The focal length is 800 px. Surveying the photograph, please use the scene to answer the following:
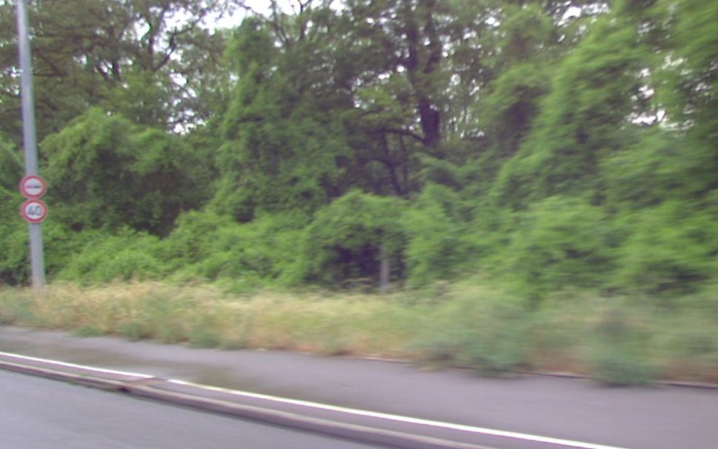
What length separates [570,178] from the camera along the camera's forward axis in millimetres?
18077

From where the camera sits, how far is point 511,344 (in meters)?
9.07

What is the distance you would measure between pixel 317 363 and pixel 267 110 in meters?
16.7

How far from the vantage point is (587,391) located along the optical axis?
26.1ft

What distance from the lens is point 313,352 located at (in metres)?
12.3

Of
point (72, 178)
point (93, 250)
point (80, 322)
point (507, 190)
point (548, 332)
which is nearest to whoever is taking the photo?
point (548, 332)

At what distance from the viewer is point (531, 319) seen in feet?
32.3

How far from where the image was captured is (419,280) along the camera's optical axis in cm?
1771

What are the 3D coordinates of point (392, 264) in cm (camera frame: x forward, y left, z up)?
(1933, -83, -95)

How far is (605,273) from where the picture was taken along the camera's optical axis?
12501 millimetres

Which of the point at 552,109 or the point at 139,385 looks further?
the point at 552,109

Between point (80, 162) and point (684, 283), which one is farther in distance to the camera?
point (80, 162)

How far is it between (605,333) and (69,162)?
25.6m

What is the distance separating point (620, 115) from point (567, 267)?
7.23 m

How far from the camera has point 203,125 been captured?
3598 centimetres

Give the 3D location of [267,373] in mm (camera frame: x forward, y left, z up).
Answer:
(10703, 1193, -1935)

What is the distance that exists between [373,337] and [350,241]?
7727 mm

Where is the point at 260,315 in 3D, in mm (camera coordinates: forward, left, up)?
(13609, 1628, -1503)

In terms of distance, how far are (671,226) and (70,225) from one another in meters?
24.7

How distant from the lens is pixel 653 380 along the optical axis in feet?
25.5

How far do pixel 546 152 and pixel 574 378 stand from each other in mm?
10625

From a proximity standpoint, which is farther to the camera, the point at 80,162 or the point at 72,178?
the point at 72,178

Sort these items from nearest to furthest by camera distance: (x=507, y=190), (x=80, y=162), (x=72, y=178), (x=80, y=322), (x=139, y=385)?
(x=139, y=385) < (x=80, y=322) < (x=507, y=190) < (x=80, y=162) < (x=72, y=178)
